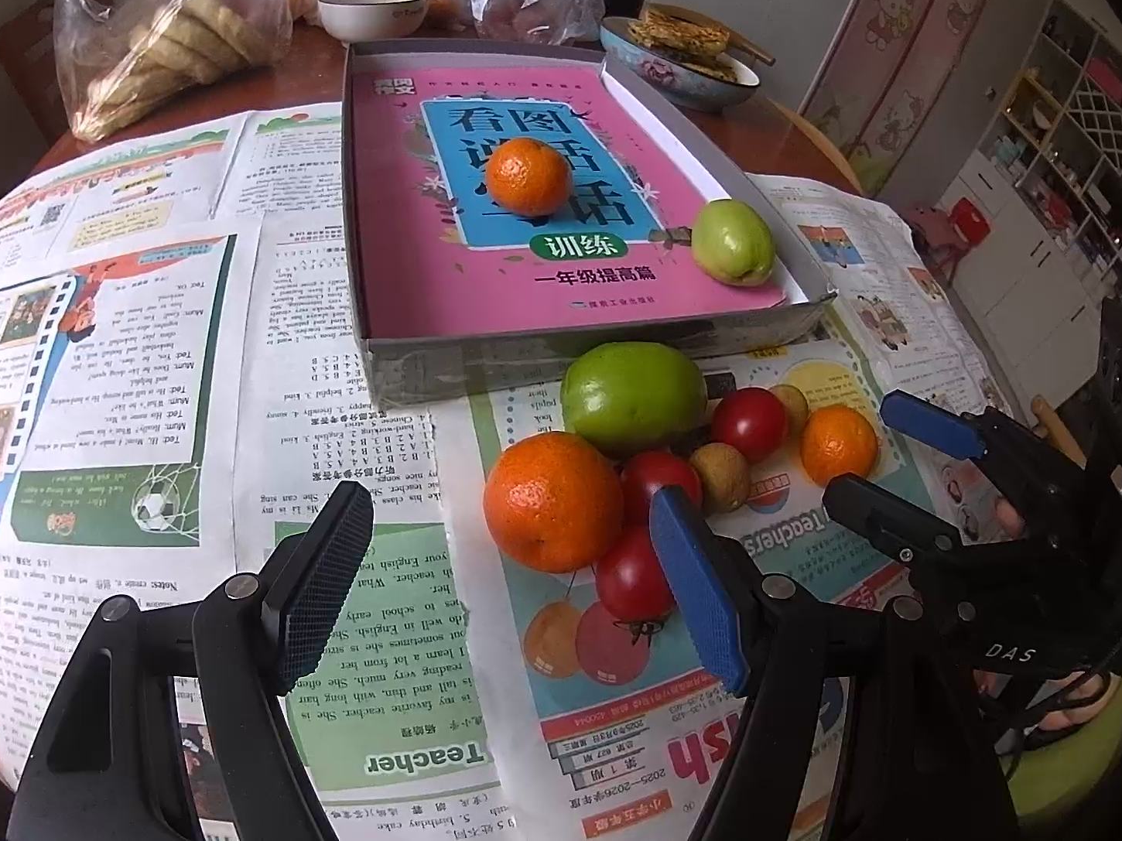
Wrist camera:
Q1. Which of the green fruit seen at <631, 395> or the pink book cover seen at <449, 266> is the shorter distance from the camera?
A1. The green fruit.

Q2. teleop here, will the green fruit seen at <631, 395> fit between the pads at 69 mm open?
A2. Yep.

Q3. Which one is more distant from the lens: the orange seen at <553, 504> or the white bowl seen at <377, 11>?
A3. The white bowl.

Q4. Is the breadth of the orange seen at <553, 504> smaller than 70 mm?
A4. Yep.

